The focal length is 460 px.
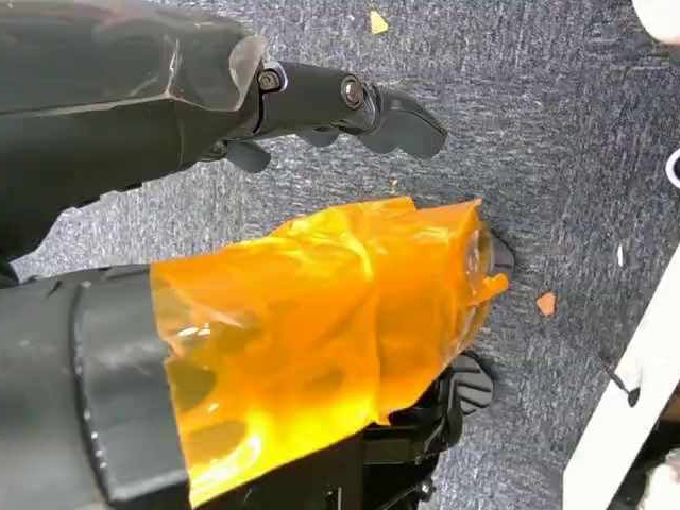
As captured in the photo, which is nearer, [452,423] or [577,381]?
[452,423]

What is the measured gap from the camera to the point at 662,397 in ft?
1.516

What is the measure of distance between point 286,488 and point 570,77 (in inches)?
22.74

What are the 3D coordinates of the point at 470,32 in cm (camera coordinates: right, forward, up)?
(17.3, 62.2, 29.7)

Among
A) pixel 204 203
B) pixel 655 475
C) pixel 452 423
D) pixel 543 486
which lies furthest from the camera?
pixel 204 203

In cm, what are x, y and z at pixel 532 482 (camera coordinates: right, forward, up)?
(29.0, 70.4, -34.5)

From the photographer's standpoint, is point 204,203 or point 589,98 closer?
point 589,98

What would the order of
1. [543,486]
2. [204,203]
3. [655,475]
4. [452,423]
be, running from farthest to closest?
1. [204,203]
2. [543,486]
3. [655,475]
4. [452,423]

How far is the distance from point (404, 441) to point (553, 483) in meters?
0.579

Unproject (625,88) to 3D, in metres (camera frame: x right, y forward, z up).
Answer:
(0.332, 0.551, 0.194)

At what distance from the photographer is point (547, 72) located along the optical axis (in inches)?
23.05

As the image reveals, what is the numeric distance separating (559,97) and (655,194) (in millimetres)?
162

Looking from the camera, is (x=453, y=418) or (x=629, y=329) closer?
(x=453, y=418)

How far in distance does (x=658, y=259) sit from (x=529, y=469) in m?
0.357

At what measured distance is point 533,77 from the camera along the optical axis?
23.39 inches

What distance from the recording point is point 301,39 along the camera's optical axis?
748mm

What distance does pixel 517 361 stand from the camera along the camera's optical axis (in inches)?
26.52

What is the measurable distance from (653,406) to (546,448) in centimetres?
24.8

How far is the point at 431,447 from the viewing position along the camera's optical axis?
263 mm

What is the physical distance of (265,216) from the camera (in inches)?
33.39

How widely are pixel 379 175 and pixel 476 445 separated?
1.479ft

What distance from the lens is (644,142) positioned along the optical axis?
21.71 inches

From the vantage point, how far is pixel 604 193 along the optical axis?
22.83 inches
